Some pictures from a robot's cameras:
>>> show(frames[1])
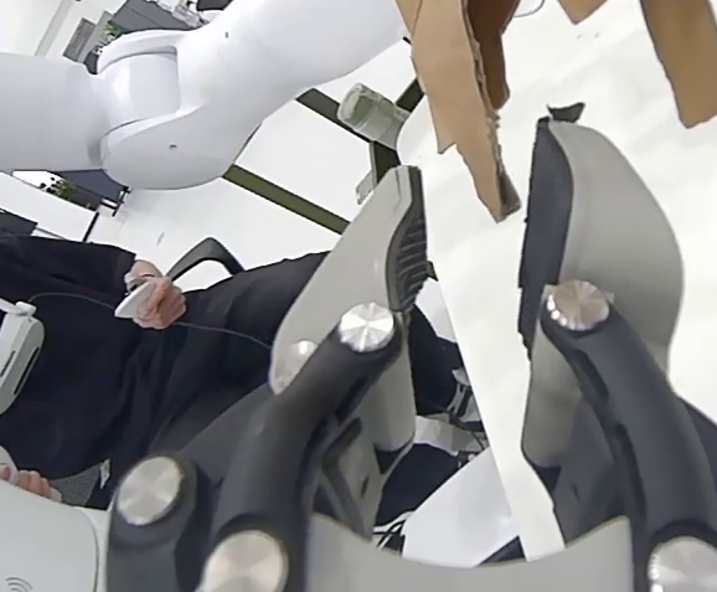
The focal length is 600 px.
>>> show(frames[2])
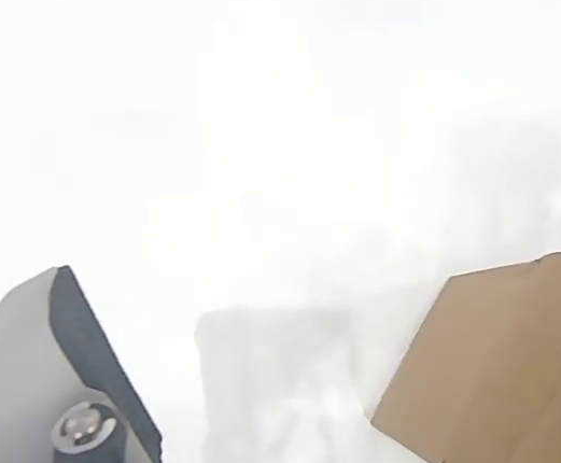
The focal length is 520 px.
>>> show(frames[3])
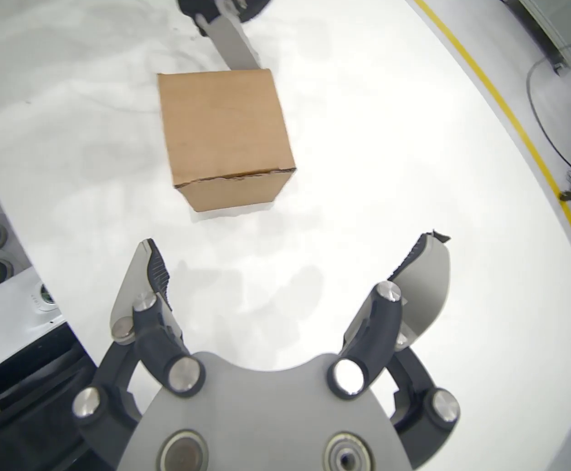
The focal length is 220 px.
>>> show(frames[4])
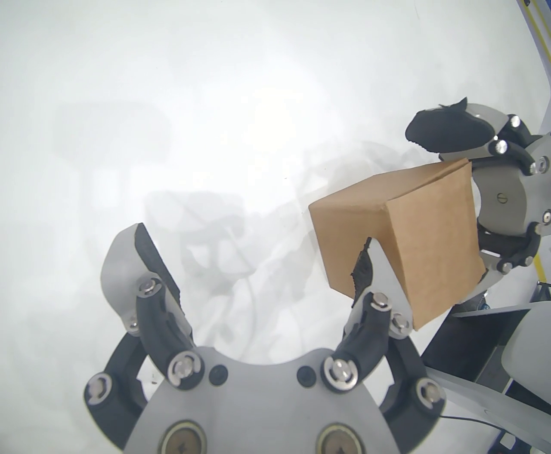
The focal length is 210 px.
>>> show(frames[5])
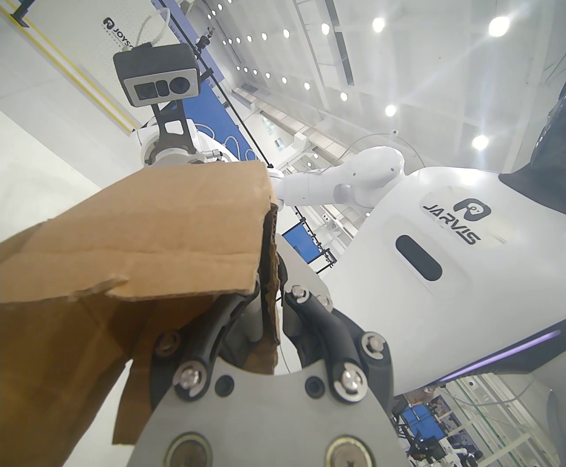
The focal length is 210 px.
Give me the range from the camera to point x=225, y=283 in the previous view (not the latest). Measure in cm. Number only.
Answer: 16.3
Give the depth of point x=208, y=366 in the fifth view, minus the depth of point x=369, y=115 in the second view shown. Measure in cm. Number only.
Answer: -20.1
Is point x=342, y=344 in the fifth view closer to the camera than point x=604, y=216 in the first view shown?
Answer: Yes
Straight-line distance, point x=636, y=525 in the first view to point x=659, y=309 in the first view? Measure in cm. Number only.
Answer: 3.8
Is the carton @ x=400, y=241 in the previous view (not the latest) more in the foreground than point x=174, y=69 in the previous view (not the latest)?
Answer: Yes
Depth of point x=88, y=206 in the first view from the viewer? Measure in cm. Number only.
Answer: 465.2
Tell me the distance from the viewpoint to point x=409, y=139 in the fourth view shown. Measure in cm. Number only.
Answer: 15.8
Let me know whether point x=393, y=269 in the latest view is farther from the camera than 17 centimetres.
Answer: Yes
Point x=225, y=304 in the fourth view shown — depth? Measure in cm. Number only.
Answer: 16.4
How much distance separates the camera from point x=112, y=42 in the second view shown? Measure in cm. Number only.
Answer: 26.3
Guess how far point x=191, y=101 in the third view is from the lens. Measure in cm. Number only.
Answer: 13.5
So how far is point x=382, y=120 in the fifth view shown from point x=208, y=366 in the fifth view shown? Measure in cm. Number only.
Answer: 608.8
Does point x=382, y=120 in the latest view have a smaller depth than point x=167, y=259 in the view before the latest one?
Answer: No
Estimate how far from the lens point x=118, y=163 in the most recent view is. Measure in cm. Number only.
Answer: 184.2
